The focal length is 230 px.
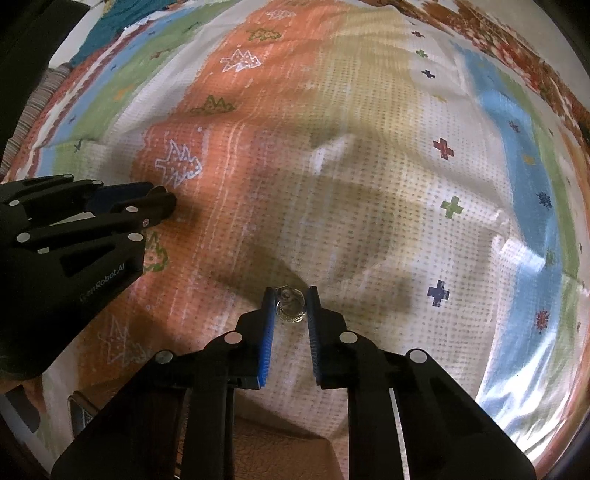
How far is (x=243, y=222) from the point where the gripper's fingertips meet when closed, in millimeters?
57

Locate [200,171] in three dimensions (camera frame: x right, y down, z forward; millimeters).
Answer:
(-64, -47, 139)

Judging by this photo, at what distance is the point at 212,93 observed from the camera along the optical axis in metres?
0.159

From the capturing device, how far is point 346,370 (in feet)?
0.212

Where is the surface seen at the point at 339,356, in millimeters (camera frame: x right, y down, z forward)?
(16, 40, 70)

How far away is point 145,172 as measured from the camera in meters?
0.138

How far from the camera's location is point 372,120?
0.469 feet

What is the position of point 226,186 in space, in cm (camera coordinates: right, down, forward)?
(-4.4, -3.5, 13.8)

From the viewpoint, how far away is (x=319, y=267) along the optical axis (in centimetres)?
12.3

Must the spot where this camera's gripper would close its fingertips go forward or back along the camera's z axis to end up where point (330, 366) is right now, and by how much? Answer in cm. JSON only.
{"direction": "back", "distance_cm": 6.3}

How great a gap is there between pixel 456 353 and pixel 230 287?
146mm

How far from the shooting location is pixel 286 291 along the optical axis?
0.121m

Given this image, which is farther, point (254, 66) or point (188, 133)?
point (254, 66)

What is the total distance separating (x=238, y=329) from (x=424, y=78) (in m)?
0.264

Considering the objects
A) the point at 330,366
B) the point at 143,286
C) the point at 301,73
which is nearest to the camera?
the point at 330,366

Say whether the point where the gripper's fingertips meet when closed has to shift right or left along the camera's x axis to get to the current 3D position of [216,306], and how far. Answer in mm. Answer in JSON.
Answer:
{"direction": "left", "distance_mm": 46}

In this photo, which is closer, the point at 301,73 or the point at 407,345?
the point at 407,345

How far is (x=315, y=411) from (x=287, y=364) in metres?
0.035

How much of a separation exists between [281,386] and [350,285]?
69mm

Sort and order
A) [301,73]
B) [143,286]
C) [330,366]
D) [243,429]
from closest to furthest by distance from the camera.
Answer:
[330,366] < [243,429] < [143,286] < [301,73]

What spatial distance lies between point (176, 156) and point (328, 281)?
0.133m

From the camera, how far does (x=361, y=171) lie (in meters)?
0.130

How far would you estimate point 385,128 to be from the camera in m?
0.141

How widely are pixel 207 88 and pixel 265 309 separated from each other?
0.192 meters

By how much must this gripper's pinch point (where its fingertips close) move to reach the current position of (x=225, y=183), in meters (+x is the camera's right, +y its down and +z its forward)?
(-0.046, -0.073, 0.009)

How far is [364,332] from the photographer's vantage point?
0.113 metres
